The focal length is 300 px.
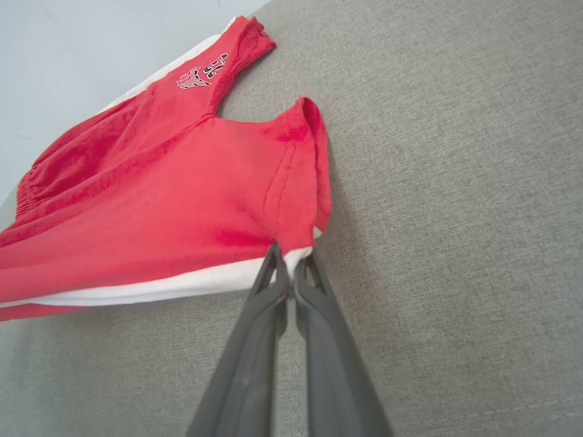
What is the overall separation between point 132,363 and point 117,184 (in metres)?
0.16

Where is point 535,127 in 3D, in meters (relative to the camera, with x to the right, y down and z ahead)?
(0.120, -0.045, 0.143)

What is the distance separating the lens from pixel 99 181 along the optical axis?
27.3 centimetres

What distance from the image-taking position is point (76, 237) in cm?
23.8

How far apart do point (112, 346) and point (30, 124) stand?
2.468 ft

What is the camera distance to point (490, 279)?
125mm

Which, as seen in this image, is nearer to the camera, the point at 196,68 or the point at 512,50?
the point at 512,50

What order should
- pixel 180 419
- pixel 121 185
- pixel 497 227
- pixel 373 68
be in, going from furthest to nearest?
pixel 121 185 > pixel 373 68 > pixel 180 419 > pixel 497 227

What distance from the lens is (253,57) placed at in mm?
283

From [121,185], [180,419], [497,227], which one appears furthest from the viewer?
[121,185]

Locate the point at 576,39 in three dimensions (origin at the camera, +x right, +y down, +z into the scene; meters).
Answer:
(0.154, -0.098, 0.156)

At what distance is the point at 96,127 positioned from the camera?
328 millimetres

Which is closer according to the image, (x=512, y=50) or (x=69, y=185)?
(x=512, y=50)

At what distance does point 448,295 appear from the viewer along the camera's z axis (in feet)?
0.43

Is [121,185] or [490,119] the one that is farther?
[121,185]

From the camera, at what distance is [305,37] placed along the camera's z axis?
0.884ft

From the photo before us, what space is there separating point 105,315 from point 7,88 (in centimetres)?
70.6

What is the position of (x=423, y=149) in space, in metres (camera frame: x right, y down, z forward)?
(0.073, -0.038, 0.165)

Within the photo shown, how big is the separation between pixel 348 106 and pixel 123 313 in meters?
0.21

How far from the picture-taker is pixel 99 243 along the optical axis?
22.2 cm

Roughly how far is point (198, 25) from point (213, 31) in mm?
28

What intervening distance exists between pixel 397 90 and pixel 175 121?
0.638ft

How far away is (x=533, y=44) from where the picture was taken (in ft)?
0.54
